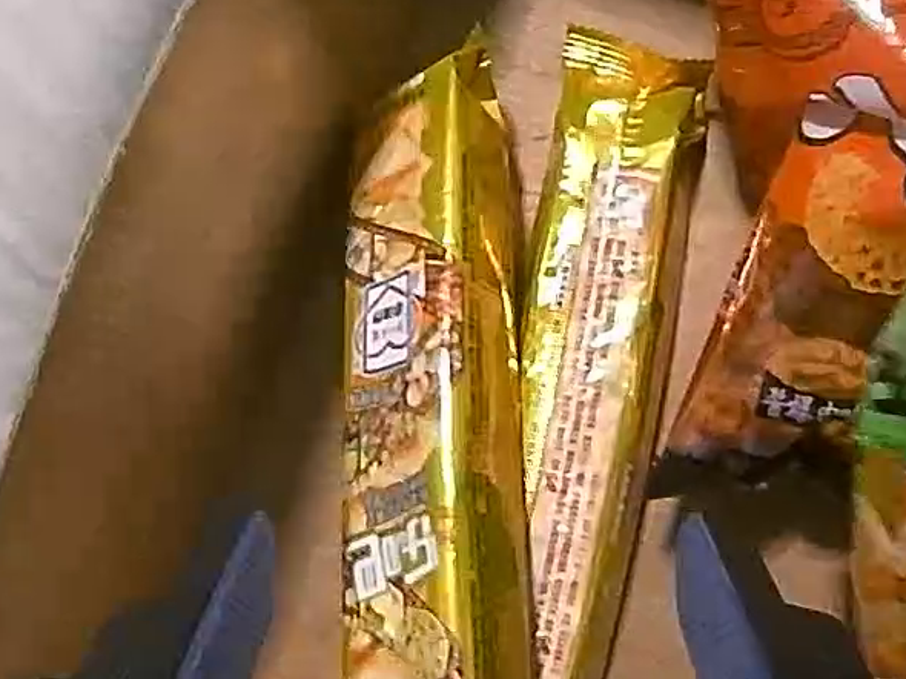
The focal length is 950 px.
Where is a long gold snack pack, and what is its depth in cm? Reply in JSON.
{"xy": [436, 495], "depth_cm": 19.4}
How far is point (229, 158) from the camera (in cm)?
20.3
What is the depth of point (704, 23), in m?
0.265
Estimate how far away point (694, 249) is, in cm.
24.3
